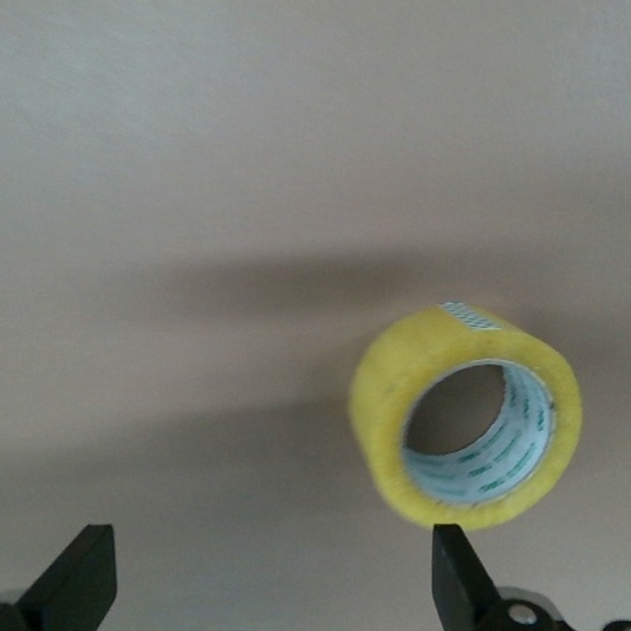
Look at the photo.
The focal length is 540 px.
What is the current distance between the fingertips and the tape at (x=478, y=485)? About 15.4 centimetres.
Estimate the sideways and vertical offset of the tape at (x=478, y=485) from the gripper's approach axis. 9.9 centimetres to the right; 2.8 centimetres down.
